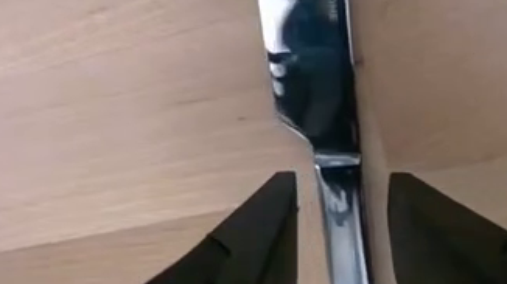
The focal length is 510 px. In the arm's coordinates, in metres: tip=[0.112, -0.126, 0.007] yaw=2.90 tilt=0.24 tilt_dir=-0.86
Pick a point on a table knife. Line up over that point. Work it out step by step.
Table knife: at (304, 0)
Going straight down, the gripper lands at: (352, 170)
Offset right in the picture ≈ -0.012 m
Offset up in the picture ≈ 0.040 m
Picture right, in the arm's axes = (cos(yaw), sin(yaw)) = (cos(2.90), sin(2.90)) = (-0.971, 0.239)
Picture up, in the arm's axes = (-sin(yaw), cos(yaw)) = (-0.239, -0.971)
Move = offset right × picture right + offset up × picture up = -0.012 × (-0.971, 0.239) + 0.040 × (-0.239, -0.971) = (0.002, -0.042) m
New position = tip + move = (0.112, -0.126) + (0.002, -0.042) = (0.114, -0.168) m
Distance to move = √(0.002² + (-0.042)²) = 0.042 m
Lined up before moving (within 0.02 m)? 0.042 ≥ 0.02, so no
